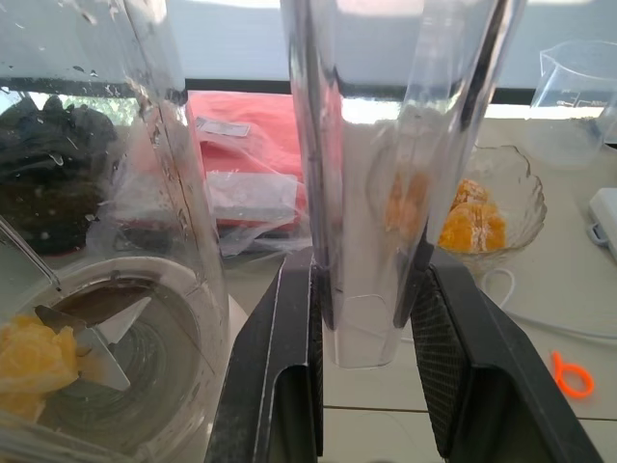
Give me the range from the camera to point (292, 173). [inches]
14.6 in from the camera.

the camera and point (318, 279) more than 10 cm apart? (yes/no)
no

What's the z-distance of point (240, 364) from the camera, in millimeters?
It's 61 mm away.

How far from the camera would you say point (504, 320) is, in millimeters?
Approximately 65 mm.

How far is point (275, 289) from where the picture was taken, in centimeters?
It's roughly 7.4 cm from the lens.

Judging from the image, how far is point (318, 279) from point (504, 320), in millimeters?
Straight line: 36 mm.

